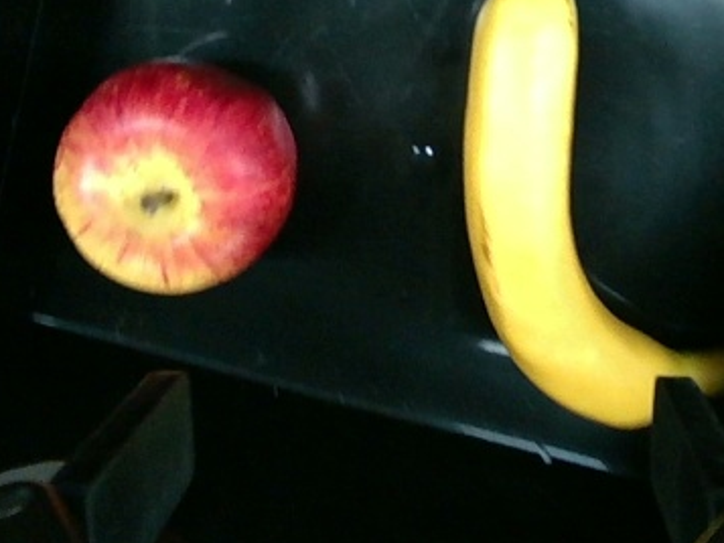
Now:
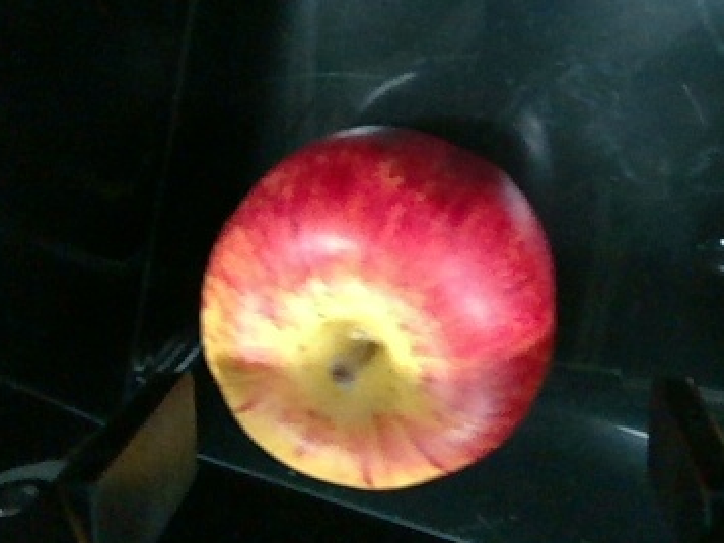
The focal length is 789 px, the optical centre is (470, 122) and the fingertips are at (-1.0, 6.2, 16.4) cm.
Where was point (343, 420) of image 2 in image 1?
[149, 236]
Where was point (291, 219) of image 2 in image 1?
[116, 106]
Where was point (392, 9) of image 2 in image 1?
out of view
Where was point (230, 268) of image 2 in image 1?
[74, 139]
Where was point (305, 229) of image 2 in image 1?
[125, 112]
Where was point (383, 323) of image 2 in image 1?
[175, 173]
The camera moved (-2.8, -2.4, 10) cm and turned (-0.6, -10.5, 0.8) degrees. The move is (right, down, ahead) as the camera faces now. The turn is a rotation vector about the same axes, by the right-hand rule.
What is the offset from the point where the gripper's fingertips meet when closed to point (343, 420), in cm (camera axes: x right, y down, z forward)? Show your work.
Match in image 1: (149, 236)
Lens distortion: small
Without the rotation = (149, 236) rotated by (0.6, 10.5, -0.8) degrees = (309, 225)
Disparity in y = 225 − 420 = -195 px
Pixels from centre = 225 − 122 = 103 px
Depth = (focal length × move down − pixels from centre × move ahead) / disparity = (789 × (-2.4) − 103 × 10) / (-195) = (-1893.6 − 1030) / (-195) = -2923.6 / (-195) = 15.0 cm
Right of the camera = (x − centre x) × depth / focal length = (343 − 470) × 15.0 / 789 = -2.4 cm
Down from the camera = (y − centre y) × depth / focal length = (420 − 122) × 15.0 / 789 = 5.7 cm
From the fingertips = (right, down, depth) − fingertips = (-2.4, 5.7, 15.0) − (-1.0, 6.2, 16.4) = (-1.4, -0.5, -1.4) cm
Is that point where the fingertips would close? yes
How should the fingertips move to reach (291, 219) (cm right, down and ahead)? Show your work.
Match in image 1: (116, 106)
Lens distortion: small
Without the rotation = (116, 106) rotated by (0.6, 10.5, -0.8) degrees = (278, 103)
Disparity in y = 103 − 219 = -116 px
Pixels from centre = 103 − 122 = -19 px
Depth = (focal length × move down − pixels from centre × move ahead) / disparity = (789 × (-2.4) − (-19) × 10) / (-116) = (-1893.6 − (-190)) / (-116) = -1703.6 / (-116) = 14.7 cm
Right of the camera = (x − centre x) × depth / focal length = (291 − 470) × 14.7 / 789 = -3.3 cm
Down from the camera = (y − centre y) × depth / focal length = (219 − 122) × 14.7 / 789 = 1.8 cm
From the fingertips = (right, down, depth) − fingertips = (-3.3, 1.8, 14.7) − (-1.0, 6.2, 16.4) = (-2.3, -4.4, -1.7) cm
Is that point where the fingertips would close? no
